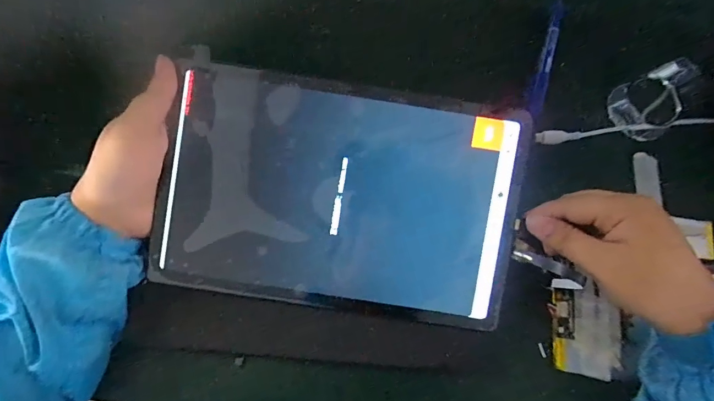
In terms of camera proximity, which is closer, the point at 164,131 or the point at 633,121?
the point at 164,131

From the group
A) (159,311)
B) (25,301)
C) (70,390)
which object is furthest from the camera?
(159,311)

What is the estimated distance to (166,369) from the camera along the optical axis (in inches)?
11.12

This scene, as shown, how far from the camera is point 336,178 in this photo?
0.270 m

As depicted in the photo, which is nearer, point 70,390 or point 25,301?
point 25,301

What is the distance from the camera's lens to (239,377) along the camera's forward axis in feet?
0.930

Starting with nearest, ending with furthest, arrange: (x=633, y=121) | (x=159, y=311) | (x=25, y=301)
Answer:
(x=25, y=301), (x=159, y=311), (x=633, y=121)

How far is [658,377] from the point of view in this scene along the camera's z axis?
0.839 ft

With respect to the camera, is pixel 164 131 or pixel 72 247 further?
pixel 164 131

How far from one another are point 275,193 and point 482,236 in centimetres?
14.4

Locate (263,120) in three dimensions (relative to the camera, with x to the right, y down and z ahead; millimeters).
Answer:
(-62, -54, 265)

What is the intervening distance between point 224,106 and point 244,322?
153 millimetres

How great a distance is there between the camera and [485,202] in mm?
275

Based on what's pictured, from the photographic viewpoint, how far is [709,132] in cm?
35.7

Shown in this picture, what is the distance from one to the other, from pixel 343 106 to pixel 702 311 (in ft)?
0.780

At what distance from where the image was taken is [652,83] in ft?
1.103

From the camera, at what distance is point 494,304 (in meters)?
0.279

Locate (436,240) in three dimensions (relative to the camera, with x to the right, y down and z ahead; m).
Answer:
(0.055, 0.028, 0.280)

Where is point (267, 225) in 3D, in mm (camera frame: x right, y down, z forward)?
(-61, 17, 270)

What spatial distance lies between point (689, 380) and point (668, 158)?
298 mm

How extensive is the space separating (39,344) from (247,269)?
4.76 inches

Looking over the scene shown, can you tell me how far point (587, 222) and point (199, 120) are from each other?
260 millimetres

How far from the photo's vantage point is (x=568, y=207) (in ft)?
0.882
